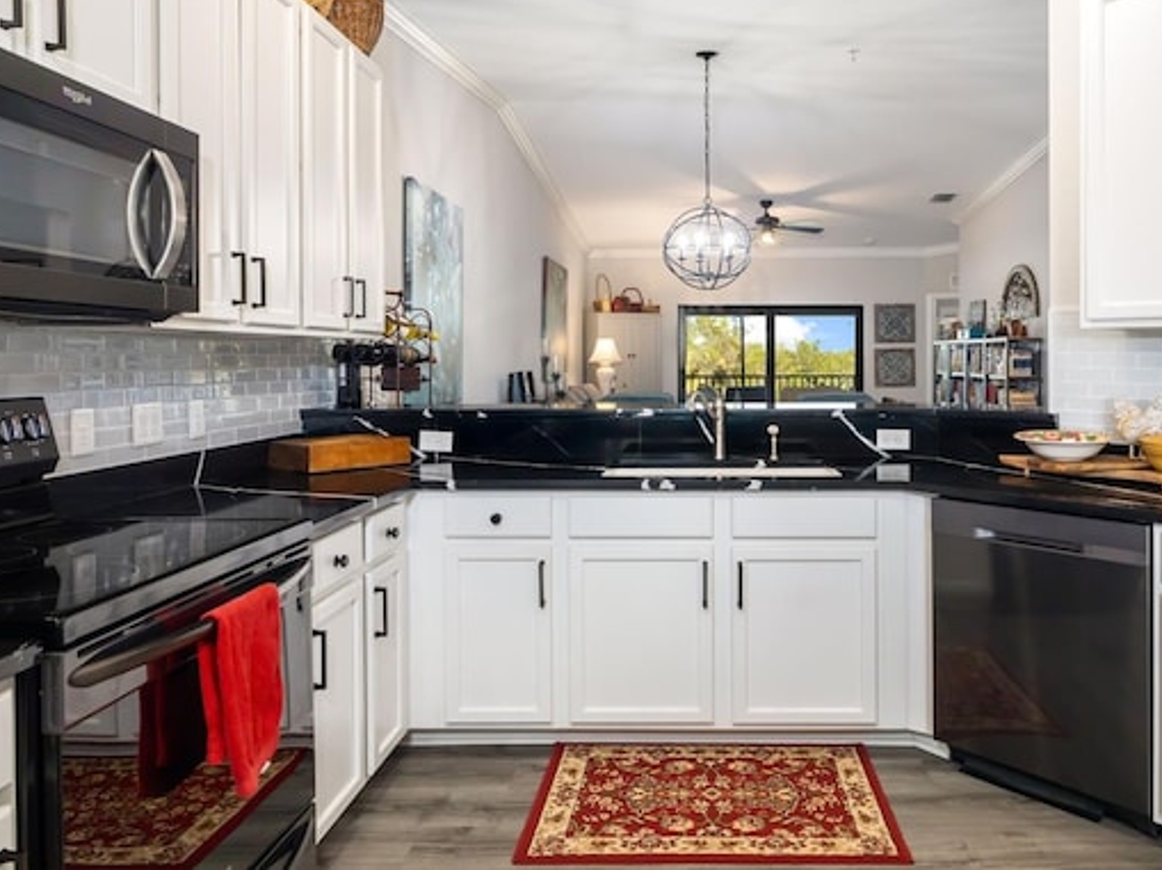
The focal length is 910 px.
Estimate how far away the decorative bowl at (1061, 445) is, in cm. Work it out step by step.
Endpoints: (1015, 440), (1108, 440)
True span ≈ 27.7 cm
Span in pixels = 1108 - 1015 = 93 px
Depth = focal length * true span / span in pixels = 910 * 27.7 / 93 = 271.0 cm
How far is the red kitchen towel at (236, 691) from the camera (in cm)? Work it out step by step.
Endpoints: (242, 594), (247, 798)
True span ≈ 35.7 cm
Span in pixels = sqrt((247 - 242)^2 + (798 - 594)^2) = 204 px
Depth = focal length * true span / span in pixels = 910 * 35.7 / 204 = 159.3 cm
